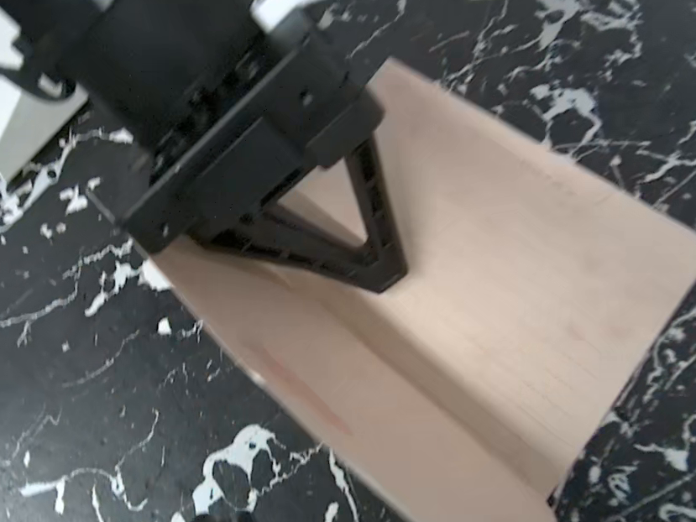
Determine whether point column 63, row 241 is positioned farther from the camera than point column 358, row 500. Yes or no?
Yes
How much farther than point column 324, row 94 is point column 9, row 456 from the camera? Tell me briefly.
Around 7.1cm, I think.
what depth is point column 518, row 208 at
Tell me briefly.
About 24.5cm from the camera.
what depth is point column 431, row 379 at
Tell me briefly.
Looks like 21.8cm.
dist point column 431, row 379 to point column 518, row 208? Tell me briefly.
They're about 7.6cm apart.
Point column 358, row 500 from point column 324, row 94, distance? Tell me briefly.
About 13.4cm.
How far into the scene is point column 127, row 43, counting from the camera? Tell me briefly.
About 12.4cm.
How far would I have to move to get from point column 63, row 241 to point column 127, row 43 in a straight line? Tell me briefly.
Roughly 14.1cm.
